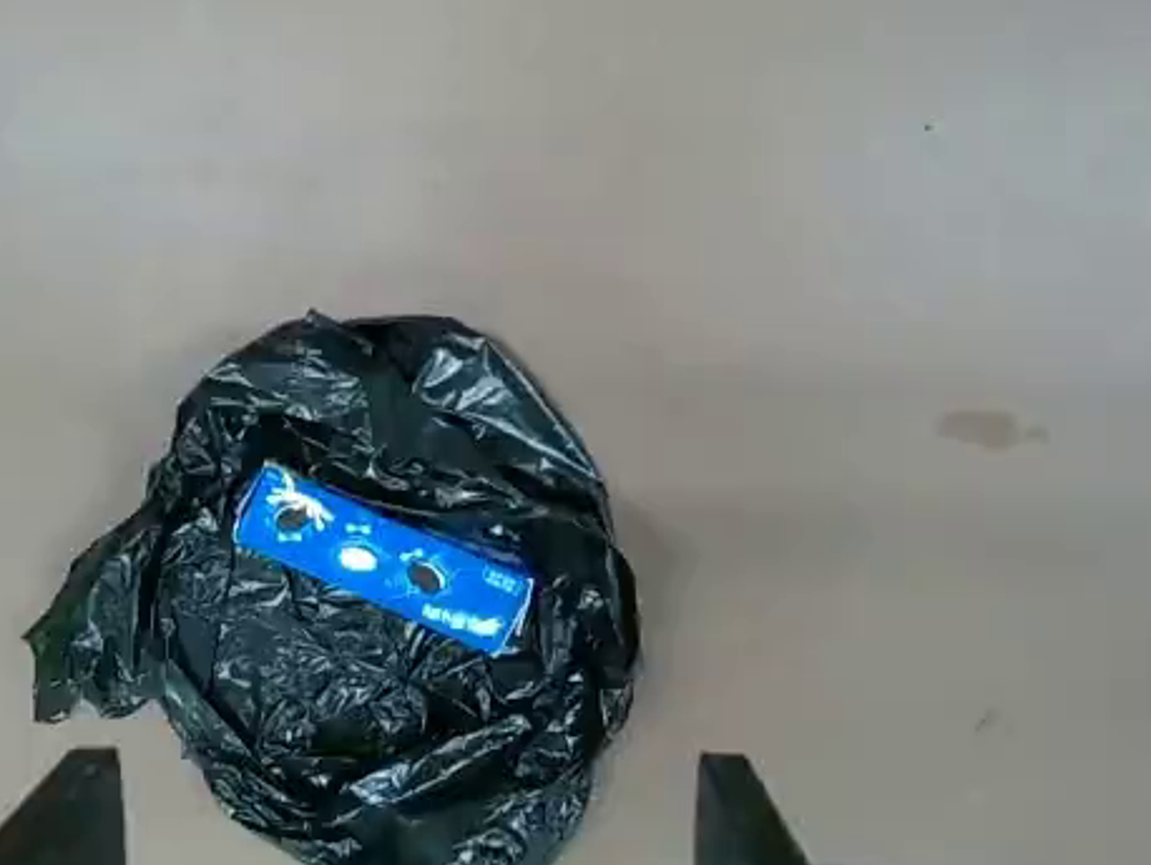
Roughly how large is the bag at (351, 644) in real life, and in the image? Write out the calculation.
Real size ≈ 35.8 cm
Edge pixels: (245, 827), (517, 362)
Apparent size = √((517 − 245)² + (827 − 362)²) = 539 px
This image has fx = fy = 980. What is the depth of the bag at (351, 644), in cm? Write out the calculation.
Depth = focal length × real size ÷ apparent size = 980 × 35.8 ÷ 539 = 65.1 cm
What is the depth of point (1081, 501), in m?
0.634
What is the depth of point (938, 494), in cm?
63.4
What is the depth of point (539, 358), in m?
0.618
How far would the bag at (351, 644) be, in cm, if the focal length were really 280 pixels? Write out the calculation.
Depth = focal length × real size ÷ apparent size = 280 × 35.8 ÷ 539 = 18.6 cm
